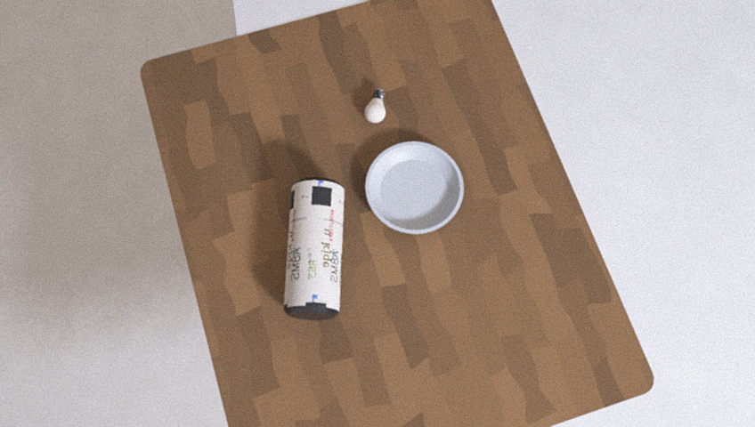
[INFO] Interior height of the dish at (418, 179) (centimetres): 1.3 centimeters
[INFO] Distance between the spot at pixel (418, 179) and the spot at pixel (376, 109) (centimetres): 8.6 centimeters
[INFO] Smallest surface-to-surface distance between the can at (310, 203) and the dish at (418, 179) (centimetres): 2.3 centimeters
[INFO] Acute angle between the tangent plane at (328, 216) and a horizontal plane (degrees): 30°
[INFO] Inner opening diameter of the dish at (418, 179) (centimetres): 9.4 centimeters
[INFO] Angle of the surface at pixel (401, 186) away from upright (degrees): 90°
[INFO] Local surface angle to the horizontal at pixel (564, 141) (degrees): 0°
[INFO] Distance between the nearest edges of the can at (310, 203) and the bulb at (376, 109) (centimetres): 8.6 centimeters
